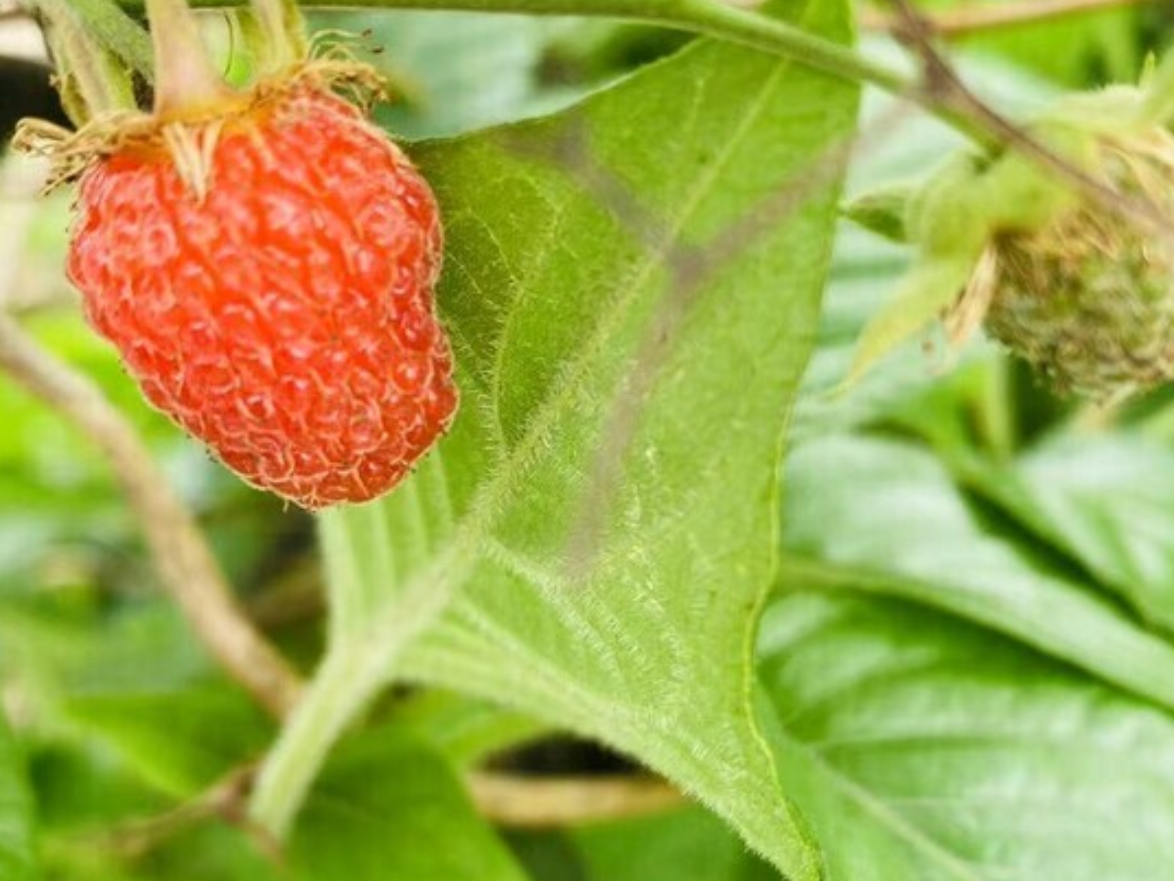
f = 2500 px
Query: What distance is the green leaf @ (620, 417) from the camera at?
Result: 9.4 centimeters.
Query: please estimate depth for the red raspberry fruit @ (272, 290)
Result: 9.2 centimeters.
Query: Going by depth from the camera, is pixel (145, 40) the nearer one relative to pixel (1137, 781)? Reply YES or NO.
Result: YES.
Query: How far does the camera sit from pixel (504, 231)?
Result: 9.5 centimeters.
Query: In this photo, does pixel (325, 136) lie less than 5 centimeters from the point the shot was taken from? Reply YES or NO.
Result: NO.
